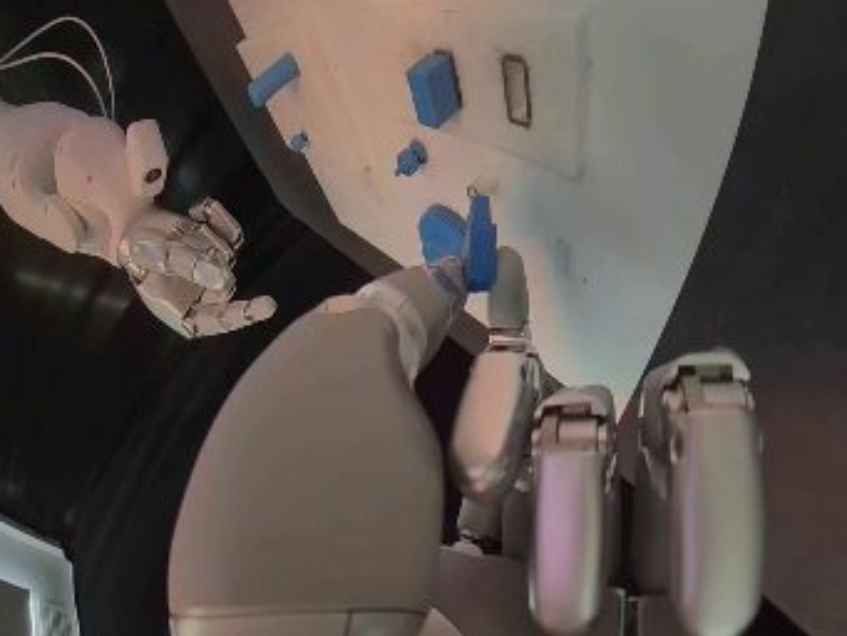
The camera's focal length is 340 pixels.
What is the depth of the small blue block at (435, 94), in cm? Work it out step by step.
True size ≈ 2.4 cm
Edges: (425, 58), (444, 122)
Size in the image = √((444 - 425)² + (122 - 58)²) = 67 px
Distance from the camera = focal length · true size / size in the image = 340 · 2.4 / 67 = 12.2 cm
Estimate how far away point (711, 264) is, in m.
0.106
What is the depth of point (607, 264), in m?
0.146
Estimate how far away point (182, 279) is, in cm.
26.0
